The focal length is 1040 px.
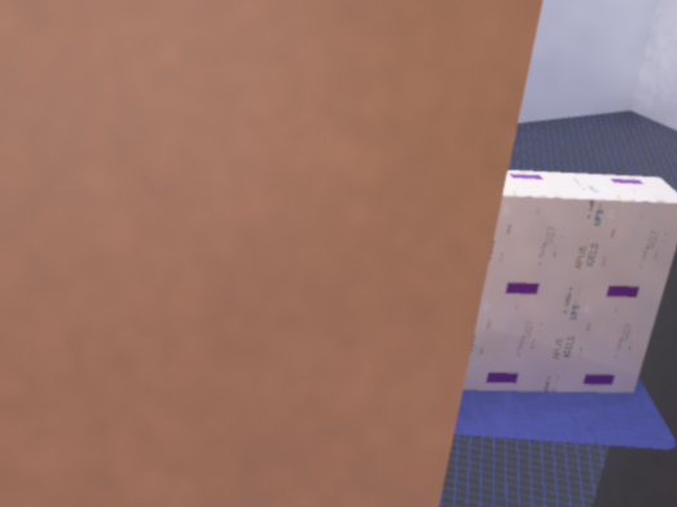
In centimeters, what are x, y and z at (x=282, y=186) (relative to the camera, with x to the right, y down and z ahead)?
(-2.0, -2.4, 37.2)

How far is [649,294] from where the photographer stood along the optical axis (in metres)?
0.95

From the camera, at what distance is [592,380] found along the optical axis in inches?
38.78

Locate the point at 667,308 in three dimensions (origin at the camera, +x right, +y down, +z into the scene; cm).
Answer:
(47.2, 7.9, 153.3)

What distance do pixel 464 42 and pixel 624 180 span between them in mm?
641

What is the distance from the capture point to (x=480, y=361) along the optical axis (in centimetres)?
95.5

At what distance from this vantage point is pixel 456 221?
368 millimetres

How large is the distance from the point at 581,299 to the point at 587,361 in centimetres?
6.8

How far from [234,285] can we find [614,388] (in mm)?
681

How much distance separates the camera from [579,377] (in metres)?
0.98

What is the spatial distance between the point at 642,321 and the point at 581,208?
0.449 ft

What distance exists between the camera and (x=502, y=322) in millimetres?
939

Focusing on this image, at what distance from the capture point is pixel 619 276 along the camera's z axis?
937mm

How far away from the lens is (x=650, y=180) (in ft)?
3.13

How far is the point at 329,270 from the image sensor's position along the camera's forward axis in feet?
1.26

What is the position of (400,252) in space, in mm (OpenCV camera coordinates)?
(22, 0, 376)
